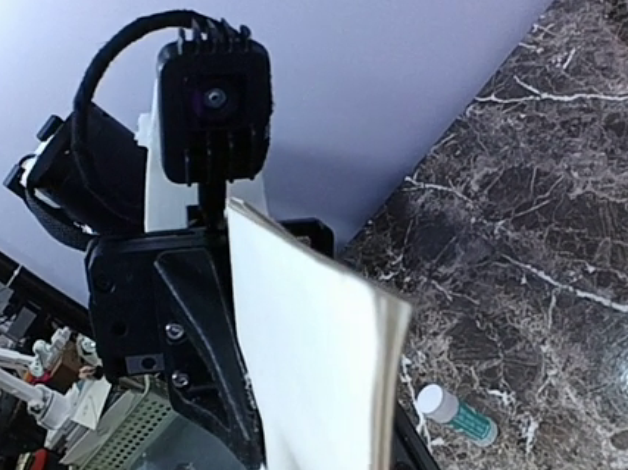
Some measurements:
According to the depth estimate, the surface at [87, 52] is 594 mm from the camera.
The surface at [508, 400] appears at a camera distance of 394 mm.
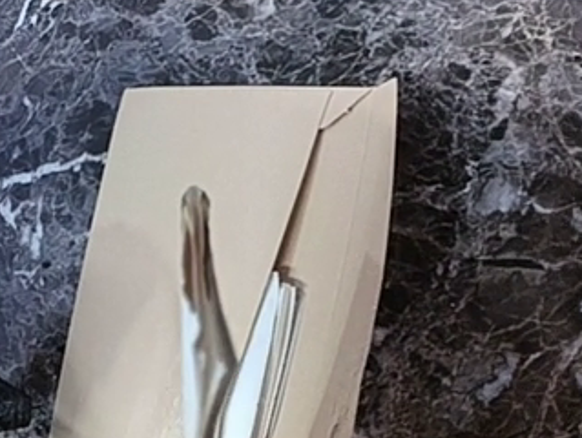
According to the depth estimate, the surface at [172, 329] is 210 mm from the camera.
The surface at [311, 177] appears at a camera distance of 196 mm.
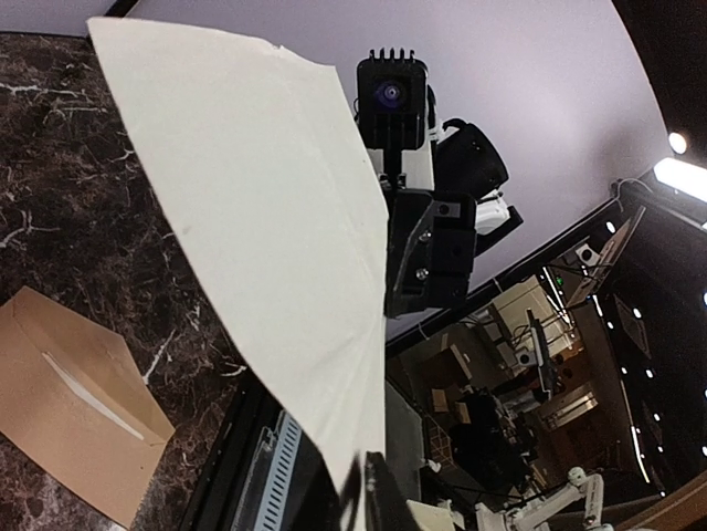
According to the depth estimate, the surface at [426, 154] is 204 mm from the camera.
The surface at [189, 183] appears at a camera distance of 65 mm.
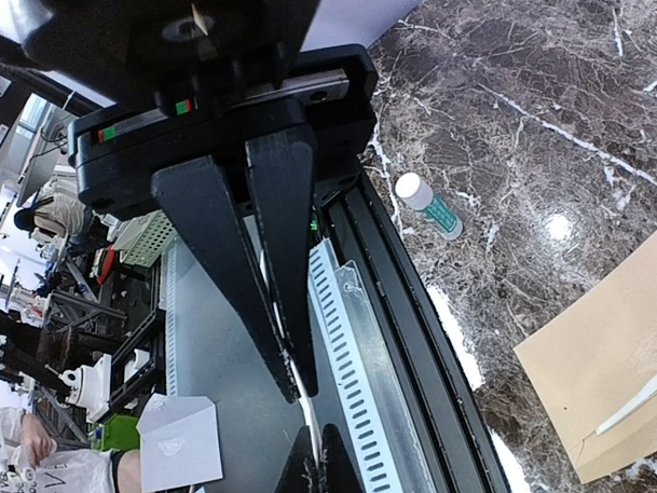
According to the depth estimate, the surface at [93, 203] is 97 mm from the camera.
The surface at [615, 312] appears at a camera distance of 215 mm.
